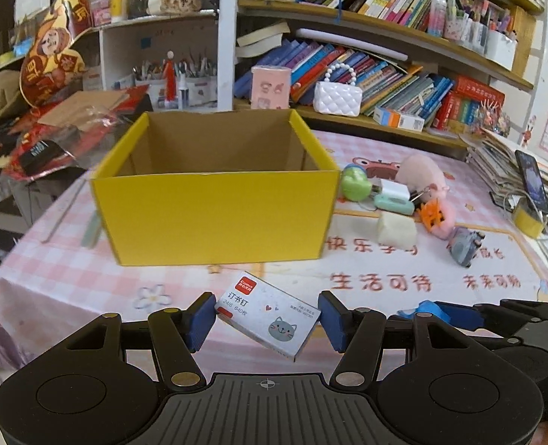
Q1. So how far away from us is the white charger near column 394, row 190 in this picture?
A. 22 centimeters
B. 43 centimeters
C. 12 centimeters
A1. B. 43 centimeters

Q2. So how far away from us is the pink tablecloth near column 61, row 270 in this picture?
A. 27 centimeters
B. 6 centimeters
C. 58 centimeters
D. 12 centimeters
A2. A. 27 centimeters

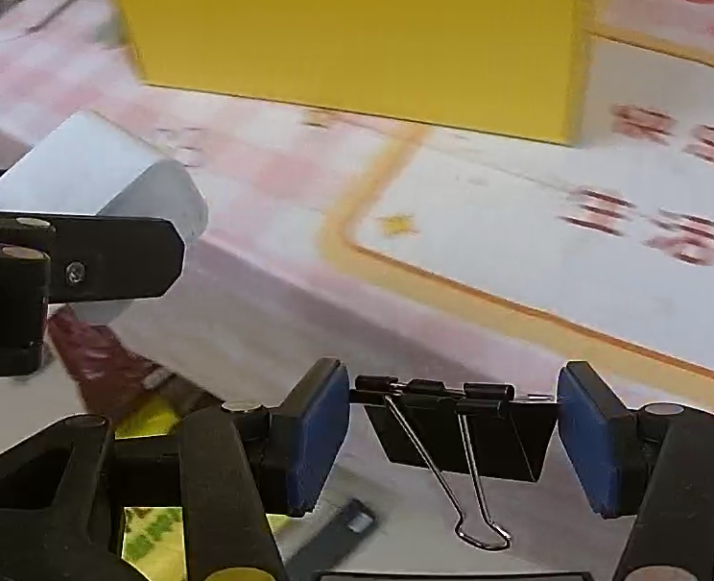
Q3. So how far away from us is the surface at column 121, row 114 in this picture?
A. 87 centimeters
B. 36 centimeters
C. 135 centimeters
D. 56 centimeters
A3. B. 36 centimeters

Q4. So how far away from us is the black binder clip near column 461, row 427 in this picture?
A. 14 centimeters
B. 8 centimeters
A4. A. 14 centimeters

